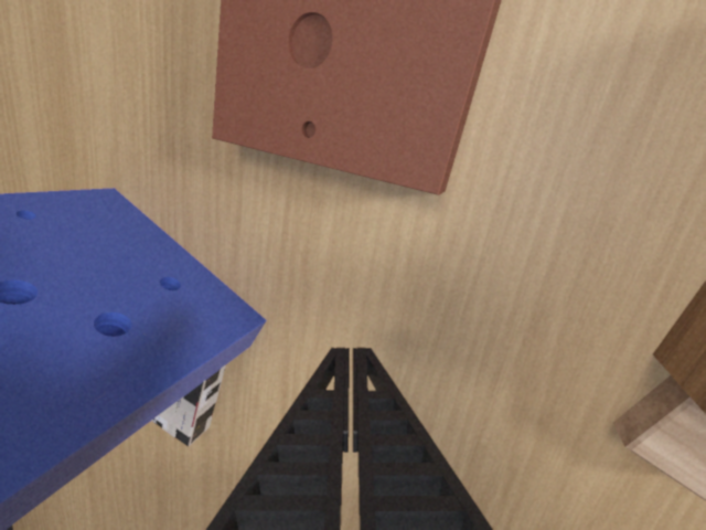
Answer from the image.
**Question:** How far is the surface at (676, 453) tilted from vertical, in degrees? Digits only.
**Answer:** 90

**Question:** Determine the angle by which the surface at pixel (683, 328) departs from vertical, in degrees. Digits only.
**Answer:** 0

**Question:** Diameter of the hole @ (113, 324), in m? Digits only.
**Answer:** 0.016

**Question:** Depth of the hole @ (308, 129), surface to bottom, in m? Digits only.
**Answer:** 0.005

